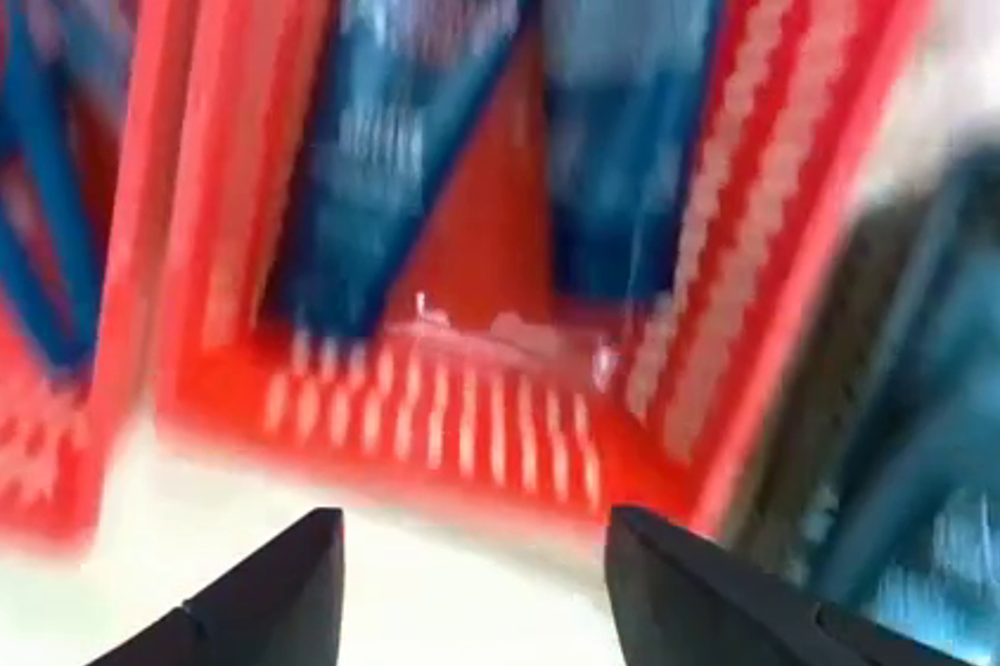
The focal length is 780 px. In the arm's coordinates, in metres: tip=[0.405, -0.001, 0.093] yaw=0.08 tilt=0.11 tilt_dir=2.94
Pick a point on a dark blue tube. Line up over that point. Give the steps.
Dark blue tube: at (418, 46)
Spot straight below the gripper: (499, 369)
Offset right in the image ≈ -0.020 m
Offset up in the image ≈ 0.076 m
Image right, in the arm's axes = (cos(yaw), sin(yaw)) = (cos(0.08), sin(0.08)) = (0.997, 0.080)
Image up, in the arm's axes = (-sin(yaw), cos(yaw)) = (-0.080, 0.997)
Move = offset right * image right + offset up * image up = -0.020 * (0.997, 0.080) + 0.076 * (-0.080, 0.997) = (-0.026, 0.074) m
Target = tip + move = (0.405, -0.001) + (-0.026, 0.074) = (0.379, 0.073) m
Distance to move = sqrt((-0.026)^2 + 0.074^2) = 0.078 m
Lined up to begin with (within 0.02 m)? 0.078 >= 0.02, so no
